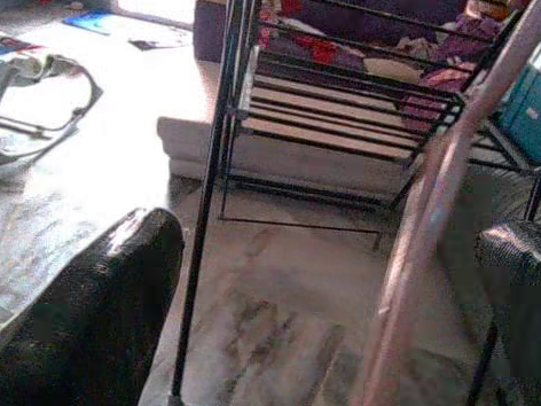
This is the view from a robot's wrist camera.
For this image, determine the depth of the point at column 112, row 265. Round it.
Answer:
Roughly 3 in from the viewpoint.
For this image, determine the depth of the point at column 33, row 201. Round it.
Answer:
Roughly 48 in from the viewpoint.
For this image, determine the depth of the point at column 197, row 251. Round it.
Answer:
Roughly 28 in from the viewpoint.
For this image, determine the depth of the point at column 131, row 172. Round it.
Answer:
Roughly 55 in from the viewpoint.
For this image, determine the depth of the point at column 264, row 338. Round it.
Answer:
Roughly 39 in from the viewpoint.
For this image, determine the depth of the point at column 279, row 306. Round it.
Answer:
Roughly 42 in from the viewpoint.
